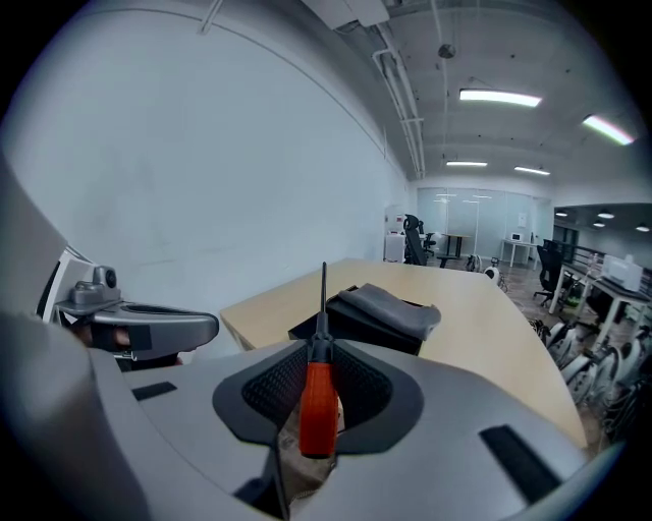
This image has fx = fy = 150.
Give the pixel coordinates of the cloth. Return JSON.
Answer: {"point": [392, 306]}
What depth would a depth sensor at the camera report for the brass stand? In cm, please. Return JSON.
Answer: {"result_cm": null}
